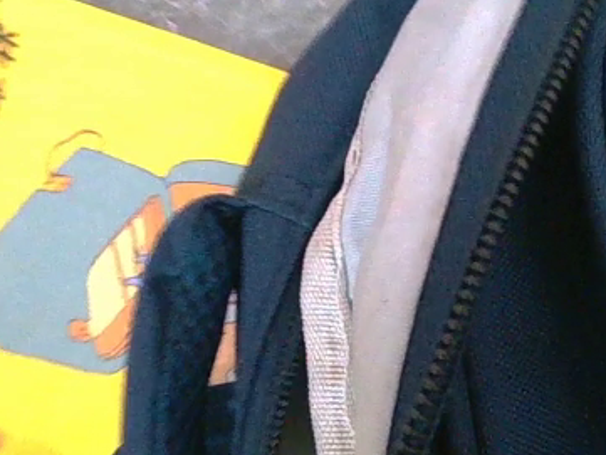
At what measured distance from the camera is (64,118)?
0.203 metres

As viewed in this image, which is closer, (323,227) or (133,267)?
(323,227)

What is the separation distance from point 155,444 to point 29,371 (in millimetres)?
89

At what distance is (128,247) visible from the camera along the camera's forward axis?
192 mm

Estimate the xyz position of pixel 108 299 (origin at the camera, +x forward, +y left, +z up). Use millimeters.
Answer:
(191, 54, -20)

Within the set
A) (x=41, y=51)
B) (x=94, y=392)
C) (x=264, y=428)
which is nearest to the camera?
(x=264, y=428)

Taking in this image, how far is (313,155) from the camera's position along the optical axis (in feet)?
0.403

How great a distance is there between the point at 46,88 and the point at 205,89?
4.8 centimetres

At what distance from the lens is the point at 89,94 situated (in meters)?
0.203

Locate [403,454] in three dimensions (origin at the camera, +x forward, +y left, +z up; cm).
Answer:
(6.8, -1.1, -2.4)

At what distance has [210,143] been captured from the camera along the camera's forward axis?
19.3 cm

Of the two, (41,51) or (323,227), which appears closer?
(323,227)

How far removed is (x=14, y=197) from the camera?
20.1 centimetres

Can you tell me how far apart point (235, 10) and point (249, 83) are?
33mm

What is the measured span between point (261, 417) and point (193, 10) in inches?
5.85

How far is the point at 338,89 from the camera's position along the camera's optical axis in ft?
0.421

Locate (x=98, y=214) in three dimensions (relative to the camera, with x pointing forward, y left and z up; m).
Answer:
(0.196, 0.058, 0.004)

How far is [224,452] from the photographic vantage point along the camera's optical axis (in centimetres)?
12.6

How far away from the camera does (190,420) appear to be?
0.120 m

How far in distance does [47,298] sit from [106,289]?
0.056ft

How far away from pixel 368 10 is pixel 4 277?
130 mm

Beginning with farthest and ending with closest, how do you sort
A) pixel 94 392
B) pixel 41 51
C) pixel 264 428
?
pixel 41 51
pixel 94 392
pixel 264 428

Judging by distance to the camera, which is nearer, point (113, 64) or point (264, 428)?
point (264, 428)
